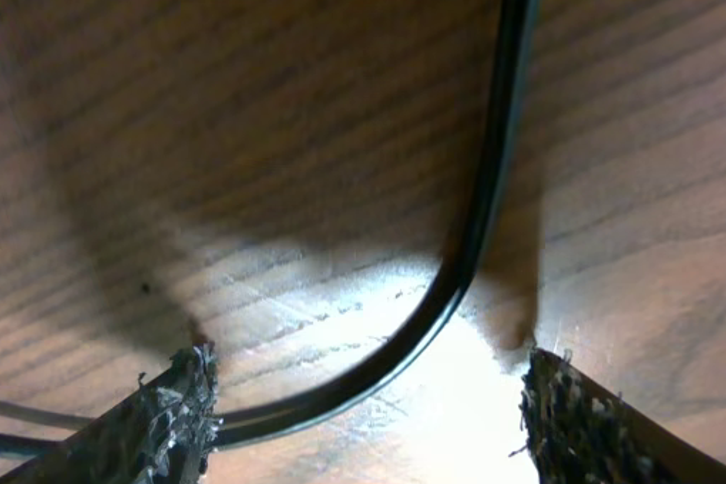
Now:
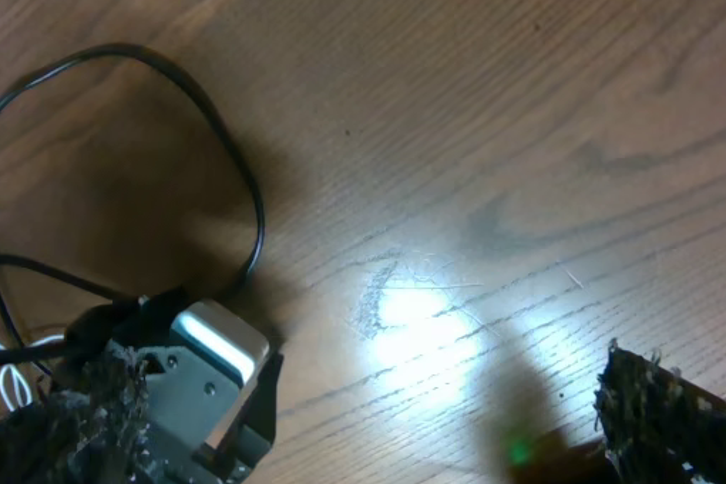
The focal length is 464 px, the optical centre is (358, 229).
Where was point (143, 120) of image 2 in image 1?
out of view
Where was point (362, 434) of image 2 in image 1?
out of view
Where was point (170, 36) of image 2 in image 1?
out of view
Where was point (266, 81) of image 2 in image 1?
out of view
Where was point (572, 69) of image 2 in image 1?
out of view
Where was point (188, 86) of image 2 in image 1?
out of view
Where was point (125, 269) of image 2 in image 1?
out of view
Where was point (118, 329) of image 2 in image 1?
moved
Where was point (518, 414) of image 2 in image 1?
out of view
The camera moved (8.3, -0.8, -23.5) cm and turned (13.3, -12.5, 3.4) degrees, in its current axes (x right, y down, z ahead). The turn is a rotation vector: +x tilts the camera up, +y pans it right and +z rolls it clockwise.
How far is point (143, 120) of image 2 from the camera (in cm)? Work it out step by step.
Match in image 1: out of view, so can't triangulate
Estimated depth ≈ 29.6 cm
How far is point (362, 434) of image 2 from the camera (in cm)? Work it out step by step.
Match in image 1: out of view, so can't triangulate
Estimated depth ≈ 34.2 cm
